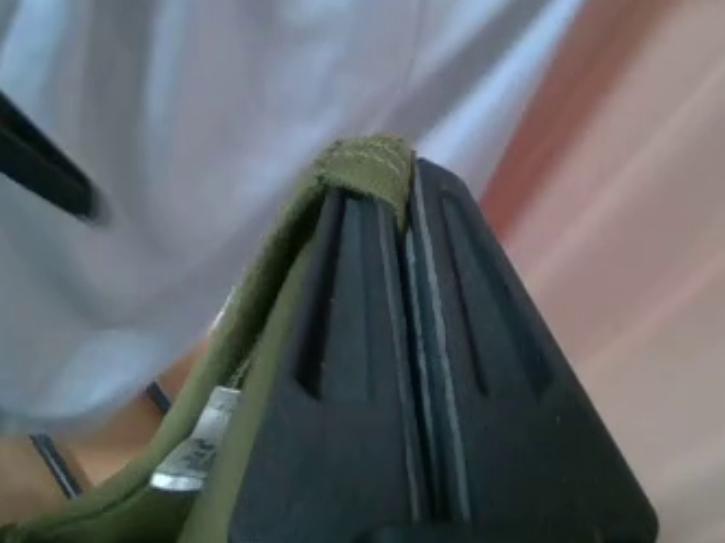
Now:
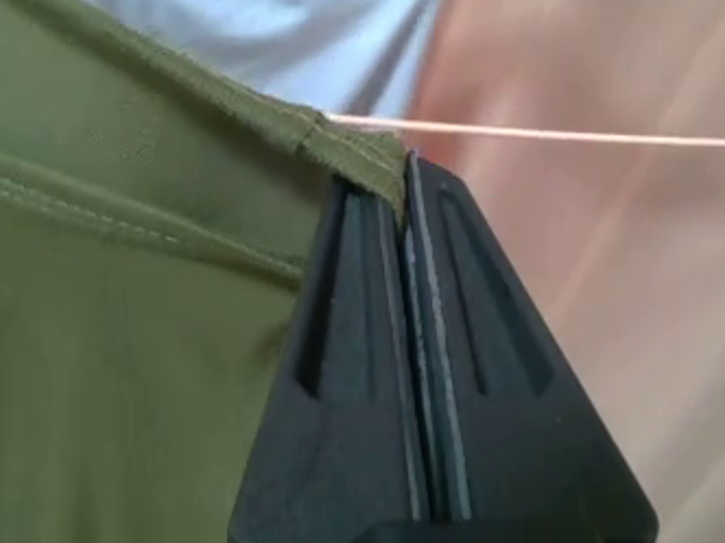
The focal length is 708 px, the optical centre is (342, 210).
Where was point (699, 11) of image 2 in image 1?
out of view
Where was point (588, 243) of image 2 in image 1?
out of view
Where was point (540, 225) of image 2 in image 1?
out of view
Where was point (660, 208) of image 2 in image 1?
out of view
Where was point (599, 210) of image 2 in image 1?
out of view
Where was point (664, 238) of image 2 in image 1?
out of view
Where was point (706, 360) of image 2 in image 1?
out of view
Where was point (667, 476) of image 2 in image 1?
out of view
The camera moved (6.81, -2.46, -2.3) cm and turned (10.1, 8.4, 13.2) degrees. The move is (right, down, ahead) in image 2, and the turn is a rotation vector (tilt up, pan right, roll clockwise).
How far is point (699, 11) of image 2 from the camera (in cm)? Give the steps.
Same point in image 1: out of view, so can't triangulate
Depth by eye ≈ 45.3 cm
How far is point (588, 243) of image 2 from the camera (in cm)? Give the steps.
Same point in image 1: out of view, so can't triangulate
Depth by eye ≈ 54.5 cm
